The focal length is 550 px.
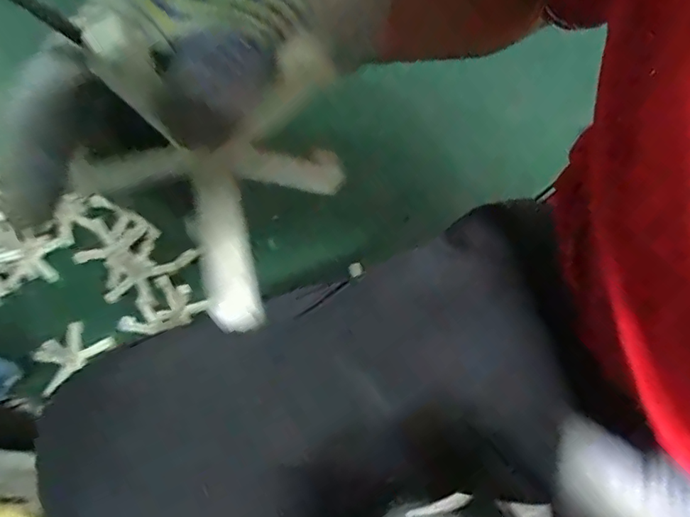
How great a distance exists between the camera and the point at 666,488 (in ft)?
0.556

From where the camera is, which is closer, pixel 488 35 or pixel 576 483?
pixel 576 483

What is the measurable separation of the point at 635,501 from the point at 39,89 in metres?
1.009

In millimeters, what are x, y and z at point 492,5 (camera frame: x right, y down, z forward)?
(99, -171, 372)

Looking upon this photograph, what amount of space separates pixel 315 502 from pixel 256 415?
6.2 cm

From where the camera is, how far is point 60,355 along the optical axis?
2.527ft

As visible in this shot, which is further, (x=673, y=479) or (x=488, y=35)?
(x=488, y=35)

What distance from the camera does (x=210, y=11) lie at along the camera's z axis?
0.198 metres

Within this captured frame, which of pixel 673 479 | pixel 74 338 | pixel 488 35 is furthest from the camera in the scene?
pixel 74 338

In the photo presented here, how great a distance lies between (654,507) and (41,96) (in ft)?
3.366

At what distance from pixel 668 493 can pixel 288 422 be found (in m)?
0.197

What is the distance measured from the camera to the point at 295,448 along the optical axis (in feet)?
1.034

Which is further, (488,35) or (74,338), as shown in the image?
(74,338)

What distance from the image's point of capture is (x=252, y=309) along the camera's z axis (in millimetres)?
184

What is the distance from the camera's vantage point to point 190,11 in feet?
0.640

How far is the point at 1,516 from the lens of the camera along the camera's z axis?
1.046ft

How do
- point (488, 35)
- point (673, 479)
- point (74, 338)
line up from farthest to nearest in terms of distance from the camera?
point (74, 338) → point (488, 35) → point (673, 479)

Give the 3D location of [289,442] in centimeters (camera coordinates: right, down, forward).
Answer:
(-3.2, 10.4, 31.4)

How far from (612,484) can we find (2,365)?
616 mm

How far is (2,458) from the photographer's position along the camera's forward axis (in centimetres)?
44.9

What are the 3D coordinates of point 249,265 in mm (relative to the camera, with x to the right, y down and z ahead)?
(-32, 2, 183)

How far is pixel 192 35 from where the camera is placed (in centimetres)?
19.1
